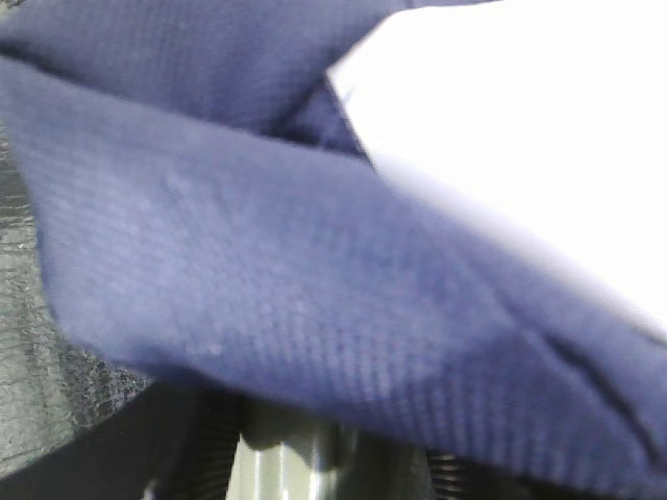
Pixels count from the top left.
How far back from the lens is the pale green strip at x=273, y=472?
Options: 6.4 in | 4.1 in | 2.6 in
4.1 in

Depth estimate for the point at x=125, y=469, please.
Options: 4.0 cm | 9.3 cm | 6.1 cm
6.1 cm

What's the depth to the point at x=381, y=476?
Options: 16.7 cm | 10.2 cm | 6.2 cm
10.2 cm

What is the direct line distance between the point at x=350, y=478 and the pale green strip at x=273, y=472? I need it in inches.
0.6 in

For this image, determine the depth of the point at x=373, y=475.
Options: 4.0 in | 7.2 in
4.0 in

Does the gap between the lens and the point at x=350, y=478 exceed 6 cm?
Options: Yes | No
Yes

